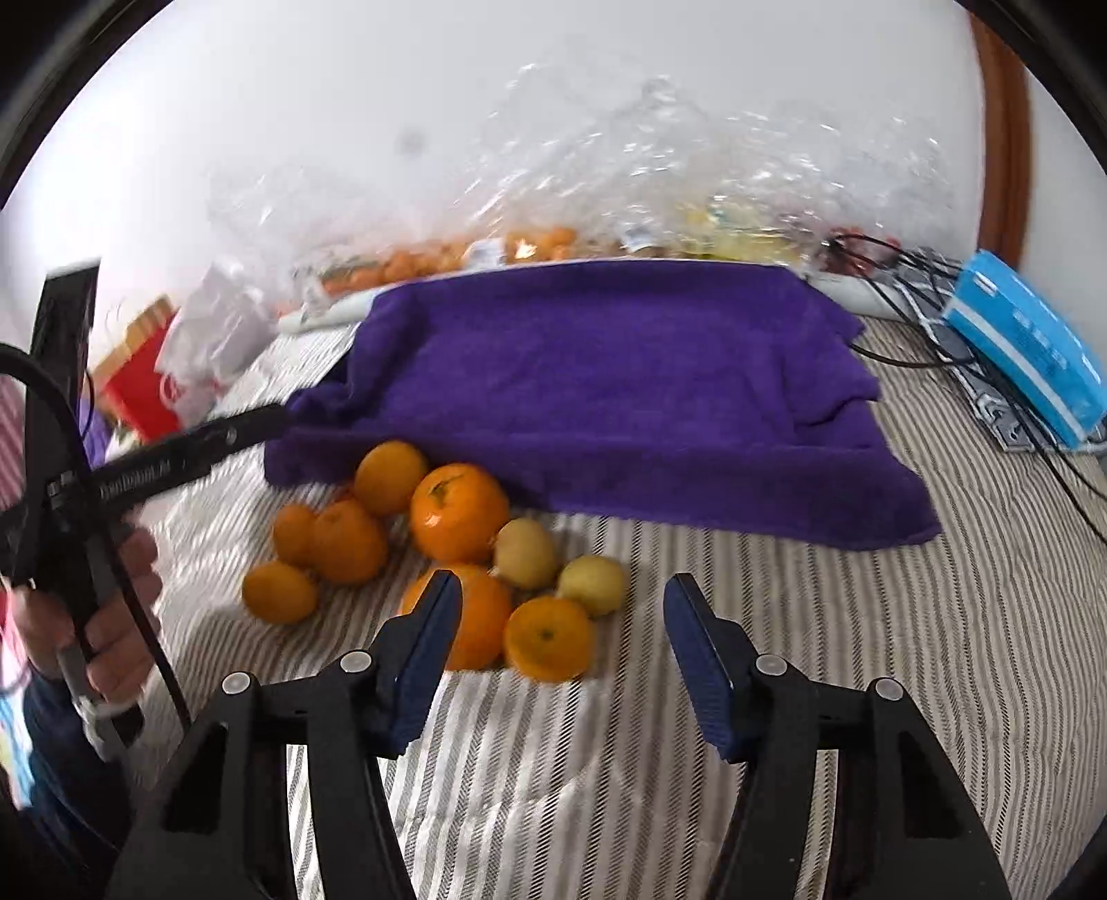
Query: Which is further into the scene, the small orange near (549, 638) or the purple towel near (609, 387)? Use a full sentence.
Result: Measured from the camera, the farther of the small orange near (549, 638) and the purple towel near (609, 387) is the purple towel.
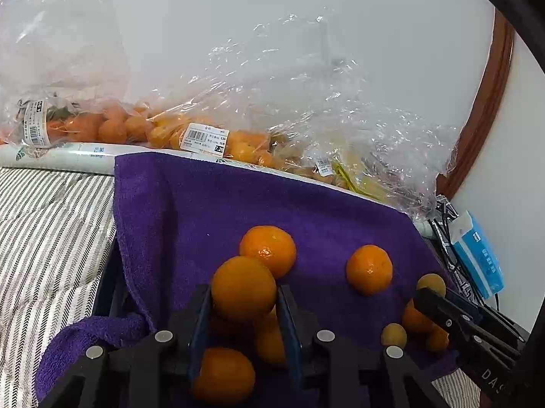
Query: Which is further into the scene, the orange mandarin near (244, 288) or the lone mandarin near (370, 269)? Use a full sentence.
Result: Measured from the camera, the farther of the orange mandarin near (244, 288) and the lone mandarin near (370, 269) is the lone mandarin.
